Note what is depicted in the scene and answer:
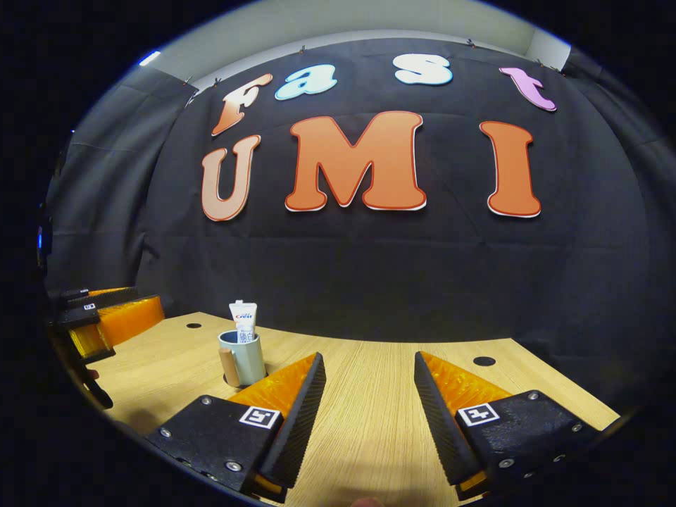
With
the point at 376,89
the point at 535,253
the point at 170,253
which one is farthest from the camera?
the point at 170,253

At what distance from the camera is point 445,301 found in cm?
45.4

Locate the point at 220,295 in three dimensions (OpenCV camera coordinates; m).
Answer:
(-0.386, 0.148, 0.650)

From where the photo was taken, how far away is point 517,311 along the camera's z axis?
1.304 feet

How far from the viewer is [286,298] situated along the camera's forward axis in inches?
22.49

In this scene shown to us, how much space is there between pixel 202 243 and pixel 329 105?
0.61 meters

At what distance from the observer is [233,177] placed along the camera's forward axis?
610mm

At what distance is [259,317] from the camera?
0.61 metres

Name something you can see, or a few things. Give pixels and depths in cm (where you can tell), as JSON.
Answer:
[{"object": "cup", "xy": [243, 356], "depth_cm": 32.1}, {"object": "toothpaste", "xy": [242, 319]}]

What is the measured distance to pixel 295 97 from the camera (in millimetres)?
526

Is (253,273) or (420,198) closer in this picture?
(420,198)

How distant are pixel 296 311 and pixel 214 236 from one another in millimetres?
368

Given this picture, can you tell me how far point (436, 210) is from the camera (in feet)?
1.46

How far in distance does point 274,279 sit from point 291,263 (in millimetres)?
74

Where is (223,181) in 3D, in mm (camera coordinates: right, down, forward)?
(-371, -259, 623)

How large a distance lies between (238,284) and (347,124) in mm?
580

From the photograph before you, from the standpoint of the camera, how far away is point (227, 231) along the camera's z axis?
614mm

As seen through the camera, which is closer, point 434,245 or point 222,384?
point 222,384
